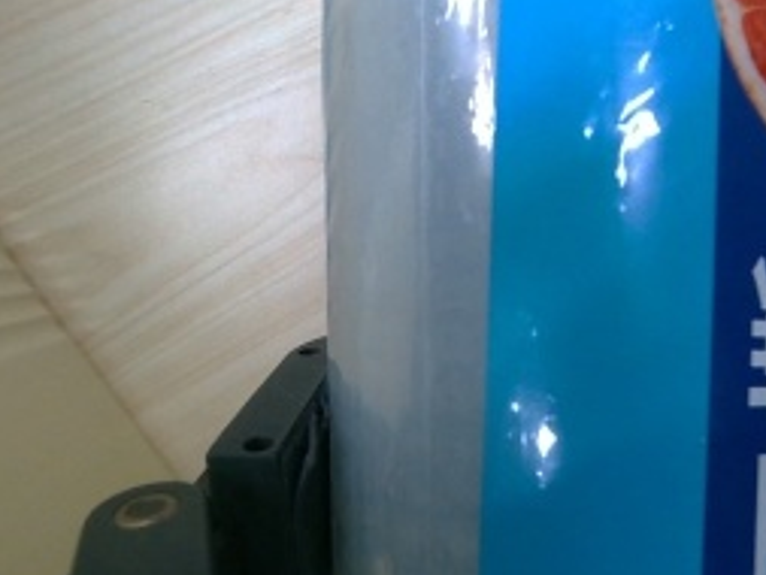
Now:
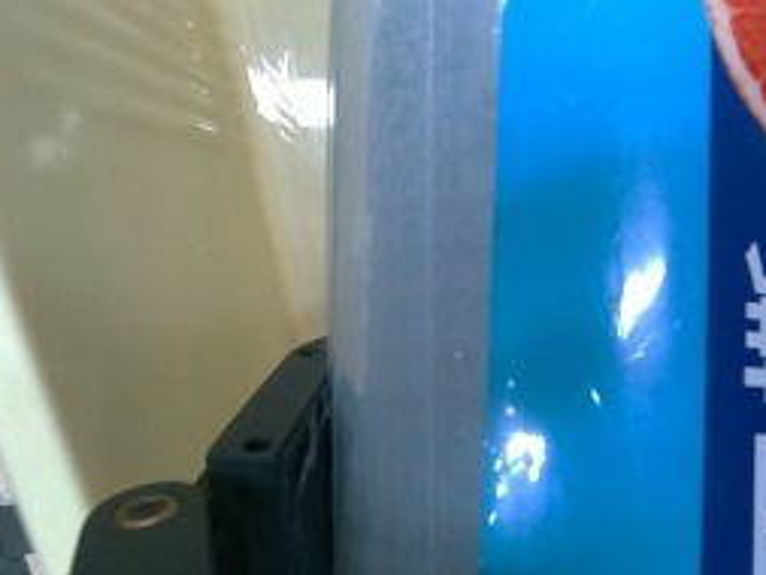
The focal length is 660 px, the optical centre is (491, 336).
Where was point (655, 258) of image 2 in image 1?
moved
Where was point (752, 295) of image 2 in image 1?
moved
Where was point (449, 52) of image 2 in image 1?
moved
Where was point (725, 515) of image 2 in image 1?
moved
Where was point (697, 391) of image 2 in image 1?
moved
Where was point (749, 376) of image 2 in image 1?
moved
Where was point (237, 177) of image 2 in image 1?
out of view
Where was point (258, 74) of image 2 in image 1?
out of view
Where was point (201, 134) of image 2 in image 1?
out of view
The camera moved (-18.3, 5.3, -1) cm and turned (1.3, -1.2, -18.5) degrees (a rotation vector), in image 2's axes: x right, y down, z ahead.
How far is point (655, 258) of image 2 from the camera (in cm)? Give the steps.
In image 1: it moved, so can't triangulate
Depth ≈ 6.5 cm
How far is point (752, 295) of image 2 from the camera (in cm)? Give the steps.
In image 1: it moved, so can't triangulate
Depth ≈ 6.7 cm
